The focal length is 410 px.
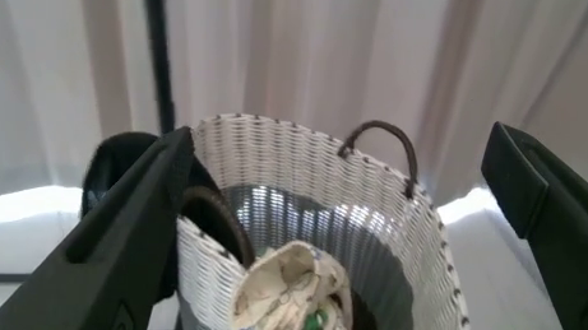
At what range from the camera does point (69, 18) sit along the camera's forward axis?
2.958 ft

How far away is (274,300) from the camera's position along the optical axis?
411 millimetres

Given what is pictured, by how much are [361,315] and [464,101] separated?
651 millimetres

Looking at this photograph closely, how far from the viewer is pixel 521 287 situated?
1087 millimetres

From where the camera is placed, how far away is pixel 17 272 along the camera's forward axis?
943 mm

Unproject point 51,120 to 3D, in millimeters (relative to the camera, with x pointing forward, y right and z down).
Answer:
(1036, -603, -112)

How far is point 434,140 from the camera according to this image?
1156 mm

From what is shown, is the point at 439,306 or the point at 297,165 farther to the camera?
the point at 297,165

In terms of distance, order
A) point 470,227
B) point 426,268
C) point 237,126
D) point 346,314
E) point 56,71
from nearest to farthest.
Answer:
point 346,314 < point 426,268 < point 237,126 < point 56,71 < point 470,227

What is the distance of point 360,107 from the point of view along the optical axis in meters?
1.036

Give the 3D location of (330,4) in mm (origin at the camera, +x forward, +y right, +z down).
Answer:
(893, 83, -356)

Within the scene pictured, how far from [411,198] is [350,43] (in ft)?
1.550

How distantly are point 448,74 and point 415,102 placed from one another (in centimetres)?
11.6

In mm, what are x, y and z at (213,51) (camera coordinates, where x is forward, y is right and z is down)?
(937, -183, -260)

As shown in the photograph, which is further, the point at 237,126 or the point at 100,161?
the point at 237,126

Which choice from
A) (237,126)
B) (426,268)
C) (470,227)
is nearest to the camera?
(426,268)

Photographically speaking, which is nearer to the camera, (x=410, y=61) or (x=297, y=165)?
(x=297, y=165)

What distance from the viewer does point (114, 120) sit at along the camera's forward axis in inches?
41.49

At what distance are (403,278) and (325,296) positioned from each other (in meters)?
0.296

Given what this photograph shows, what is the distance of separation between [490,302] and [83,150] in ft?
3.661

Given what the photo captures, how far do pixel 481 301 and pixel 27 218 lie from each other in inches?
45.99

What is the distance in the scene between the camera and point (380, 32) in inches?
36.72

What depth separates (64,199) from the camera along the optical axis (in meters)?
1.130
